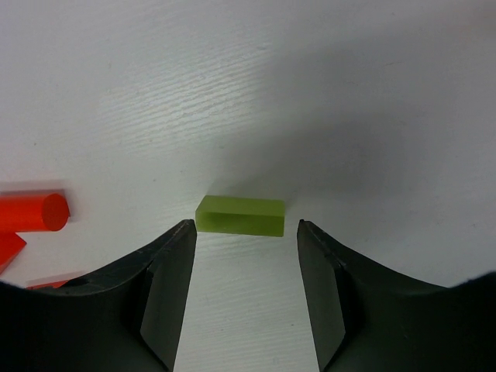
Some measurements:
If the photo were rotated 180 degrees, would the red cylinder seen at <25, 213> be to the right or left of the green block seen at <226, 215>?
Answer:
Right.
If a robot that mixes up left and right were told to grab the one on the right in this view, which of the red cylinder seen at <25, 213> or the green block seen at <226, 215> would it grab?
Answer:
The red cylinder.
